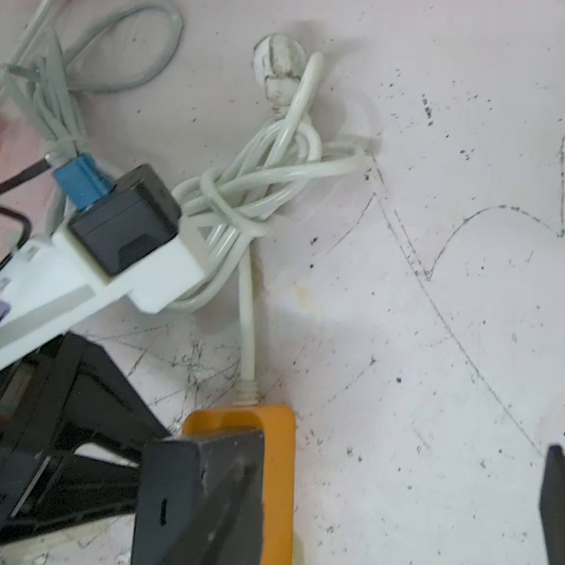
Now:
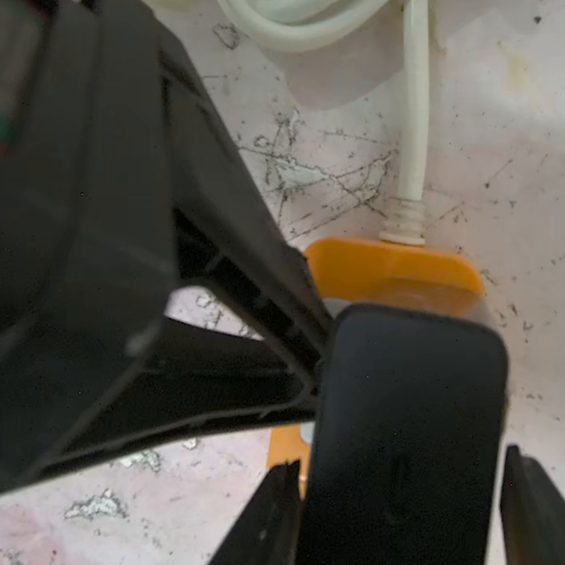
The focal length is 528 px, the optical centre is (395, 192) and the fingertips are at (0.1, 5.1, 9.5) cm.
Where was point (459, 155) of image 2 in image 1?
[279, 348]
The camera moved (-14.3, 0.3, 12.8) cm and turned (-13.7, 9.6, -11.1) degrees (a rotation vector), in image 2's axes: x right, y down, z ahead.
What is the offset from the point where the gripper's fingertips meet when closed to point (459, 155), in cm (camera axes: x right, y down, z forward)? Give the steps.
In image 1: (279, 348)
Lens distortion: small
Without the rotation = (279, 348) rotated by (13.7, -9.6, 11.1) degrees = (171, 189)
Shift in x = 171 - 459 = -288 px
Pixels from centre = 171 - 395 = -224 px
Depth = (focal length * move right - pixels from centre * move ahead) / shift = (528 * (-14.3) - (-224) * 12.8) / (-288) = (-7550.4 - (-2867.2)) / (-288) = -4683.2 / (-288) = 16.3 cm
Right of the camera = (x - centre x) * depth / focal length = (459 - 395) * 16.3 / 528 = 2.0 cm
Down from the camera = (y - centre y) * depth / focal length = (155 - 192) * 16.3 / 528 = -1.1 cm
Offset = (right, down, depth) - fingertips = (2.0, -1.1, 16.3) - (0.1, 5.1, 9.5) = (1.9, -6.2, 6.8) cm
If I closed now, would that point be between the fingertips? no
